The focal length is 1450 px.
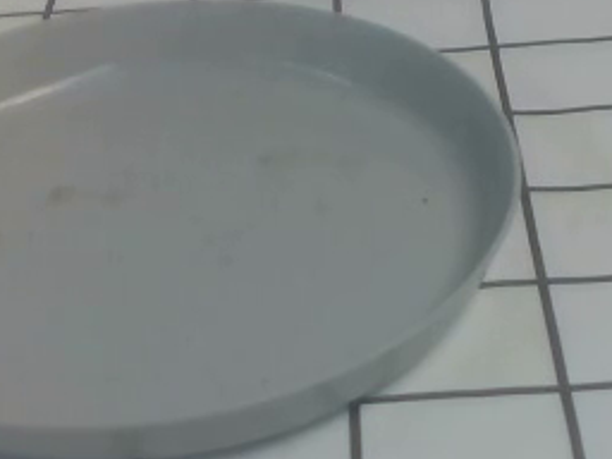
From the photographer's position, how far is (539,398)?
1.076 feet

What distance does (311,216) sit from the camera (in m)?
0.391

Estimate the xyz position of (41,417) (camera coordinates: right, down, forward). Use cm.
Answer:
(-6.1, 4.3, 33.3)

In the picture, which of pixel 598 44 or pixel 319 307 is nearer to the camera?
pixel 319 307

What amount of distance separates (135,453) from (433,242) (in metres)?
0.106

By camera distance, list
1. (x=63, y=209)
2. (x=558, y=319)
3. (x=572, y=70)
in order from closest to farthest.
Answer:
(x=558, y=319) < (x=63, y=209) < (x=572, y=70)

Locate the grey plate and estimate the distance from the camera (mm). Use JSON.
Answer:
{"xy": [144, 213], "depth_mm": 399}

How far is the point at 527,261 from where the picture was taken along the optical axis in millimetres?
371

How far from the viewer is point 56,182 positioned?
415mm

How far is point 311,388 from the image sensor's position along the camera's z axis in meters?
0.314

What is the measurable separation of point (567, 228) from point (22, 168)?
15.6cm

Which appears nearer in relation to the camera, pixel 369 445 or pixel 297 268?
pixel 369 445

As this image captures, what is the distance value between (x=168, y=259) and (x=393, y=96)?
0.094 m

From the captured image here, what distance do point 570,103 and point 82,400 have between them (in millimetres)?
181

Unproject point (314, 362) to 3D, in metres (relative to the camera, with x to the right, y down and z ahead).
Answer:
(0.002, 0.031, 0.341)

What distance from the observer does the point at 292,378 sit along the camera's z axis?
33.6 cm

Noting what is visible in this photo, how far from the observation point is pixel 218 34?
0.462 m

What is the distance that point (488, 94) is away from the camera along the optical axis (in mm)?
445
